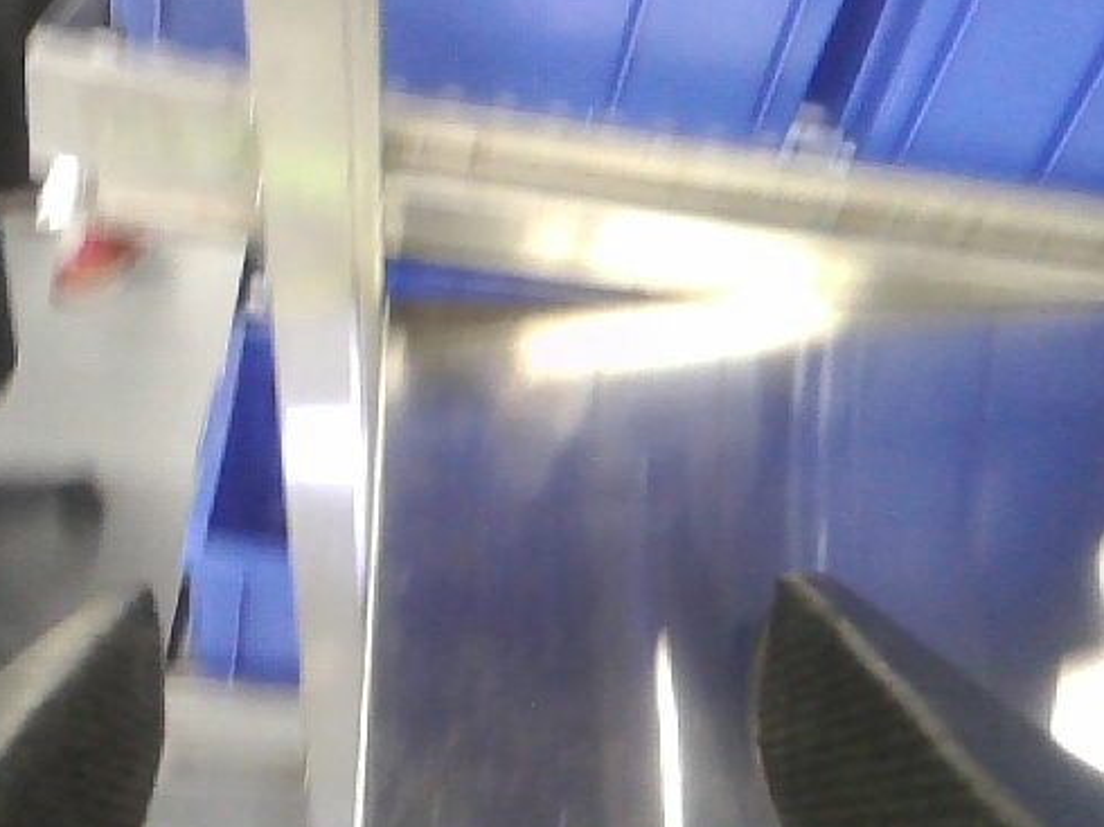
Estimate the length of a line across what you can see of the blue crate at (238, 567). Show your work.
Actual span: about 26.9 cm
Edges: (223, 376), (248, 677)
Span in the image = sqrt((248 - 223)^2 + (677 - 376)^2) = 302 px
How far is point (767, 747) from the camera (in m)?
0.121
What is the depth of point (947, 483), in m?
0.533
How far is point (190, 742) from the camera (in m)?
0.979
